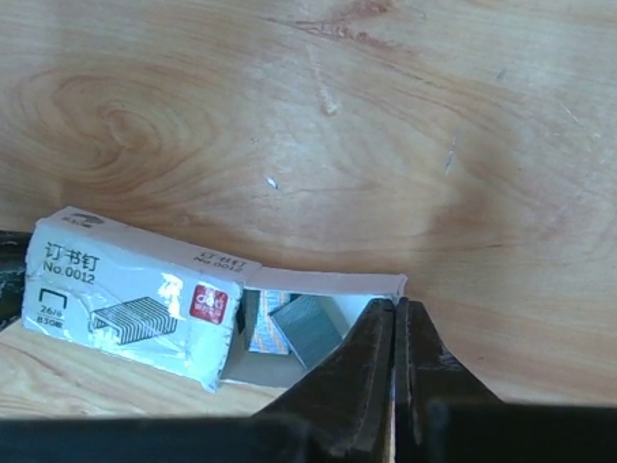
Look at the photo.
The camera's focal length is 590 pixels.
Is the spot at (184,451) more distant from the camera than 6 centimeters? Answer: no
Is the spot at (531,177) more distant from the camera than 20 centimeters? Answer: no
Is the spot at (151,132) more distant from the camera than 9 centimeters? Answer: yes
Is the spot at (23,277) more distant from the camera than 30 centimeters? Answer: no
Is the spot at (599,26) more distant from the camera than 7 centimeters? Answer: yes
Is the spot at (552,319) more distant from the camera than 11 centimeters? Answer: yes
